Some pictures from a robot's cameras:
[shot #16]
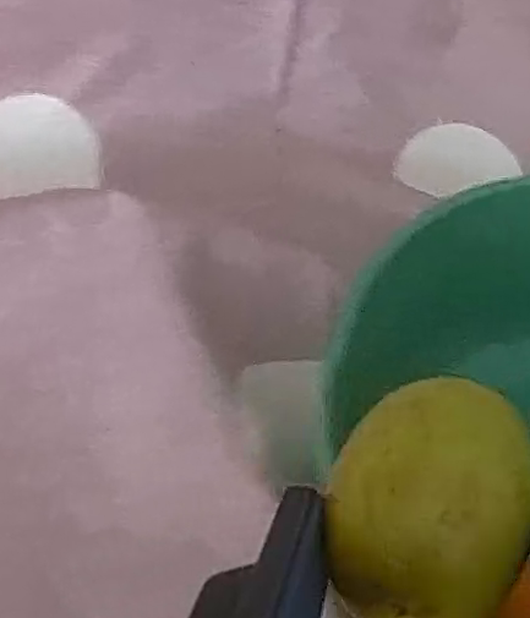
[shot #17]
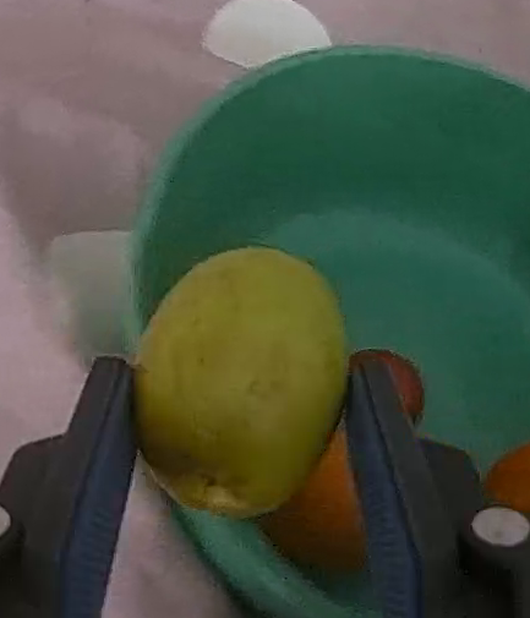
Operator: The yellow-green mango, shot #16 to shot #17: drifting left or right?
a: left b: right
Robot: a: left
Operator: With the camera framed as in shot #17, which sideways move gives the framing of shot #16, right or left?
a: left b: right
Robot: a: left
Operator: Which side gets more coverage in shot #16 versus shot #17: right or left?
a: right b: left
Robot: b: left
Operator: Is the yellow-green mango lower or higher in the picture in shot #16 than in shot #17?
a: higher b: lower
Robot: b: lower
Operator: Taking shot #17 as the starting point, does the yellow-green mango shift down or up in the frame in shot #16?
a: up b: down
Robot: b: down
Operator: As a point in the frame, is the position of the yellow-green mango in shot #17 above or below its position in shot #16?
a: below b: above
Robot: b: above
